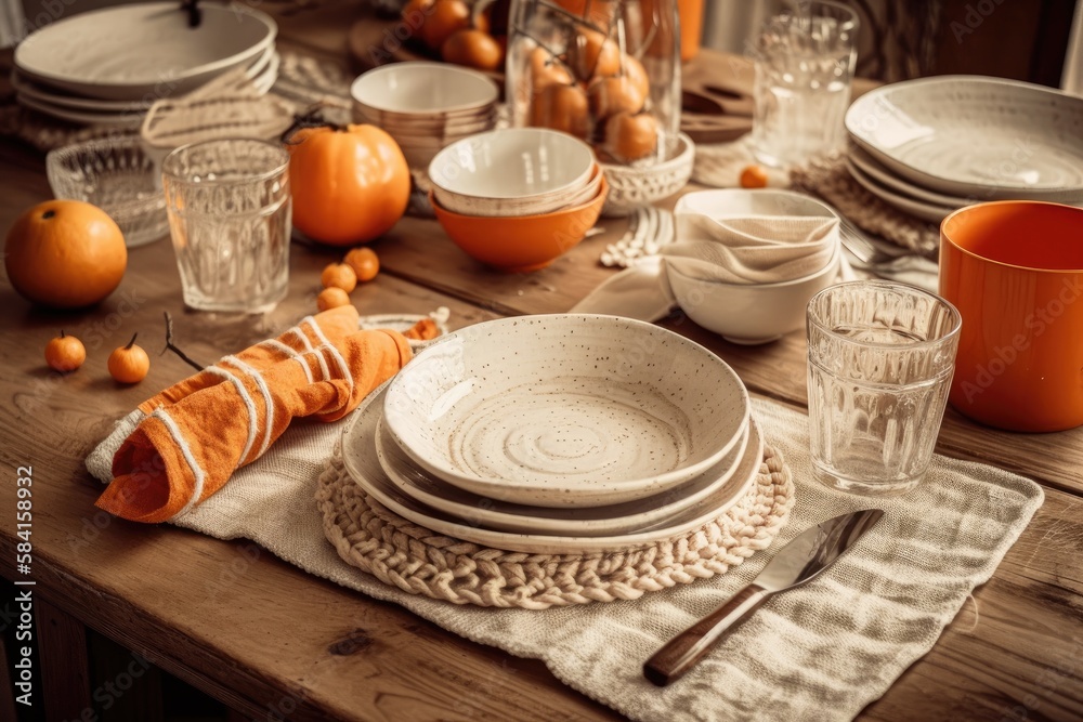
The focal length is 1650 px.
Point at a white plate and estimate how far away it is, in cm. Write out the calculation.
Pixel: (518, 541)
Opposite edges: (352, 476), (719, 515)
Size in the image = √((719 − 352)² + (515 − 476)²) = 369 px
True size ≈ 23.5 cm
Depth = focal length × true size ÷ size in the image = 1650 × 23.5 ÷ 369 = 105.1 cm
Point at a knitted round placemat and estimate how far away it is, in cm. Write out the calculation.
Pixel: (544, 573)
Opposite edges: (339, 553), (771, 540)
Size in the image = √((771 − 339)² + (553 − 540)²) = 432 px
True size ≈ 27.3 cm
Depth = focal length × true size ÷ size in the image = 1650 × 27.3 ÷ 432 = 104.3 cm
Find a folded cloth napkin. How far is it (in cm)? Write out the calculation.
Pixel: (239, 412)
Opposite edges: (100, 497), (395, 331)
Size in the image = √((395 − 100)² + (497 − 331)²) = 338 px
True size ≈ 23.6 cm
Depth = focal length × true size ÷ size in the image = 1650 × 23.6 ÷ 338 = 115.2 cm
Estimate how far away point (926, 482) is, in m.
1.139
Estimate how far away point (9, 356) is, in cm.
132.3
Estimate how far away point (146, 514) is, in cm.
109.2
